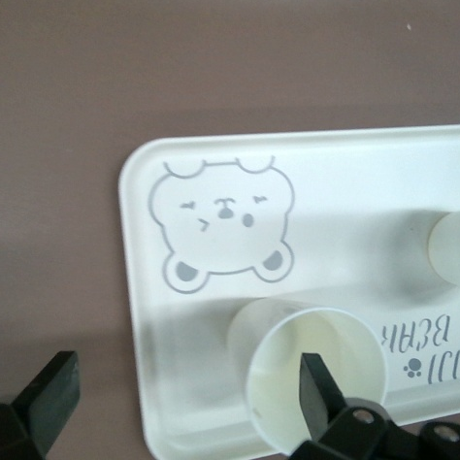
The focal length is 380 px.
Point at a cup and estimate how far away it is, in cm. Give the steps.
Pixel: (273, 331)
Edge pixels: (244, 392), (366, 324)
Size in pixels = √((366 − 244)² + (392 − 324)²) = 140 px
Physical size ≈ 7.8 cm
Depth = focal length × physical size ÷ size in pixels = 380 × 7.8 ÷ 140 = 21.2 cm
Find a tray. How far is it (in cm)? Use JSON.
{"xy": [239, 219], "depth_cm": 26.3}
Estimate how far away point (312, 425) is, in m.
0.131
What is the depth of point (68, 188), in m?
0.244
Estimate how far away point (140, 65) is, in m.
0.254
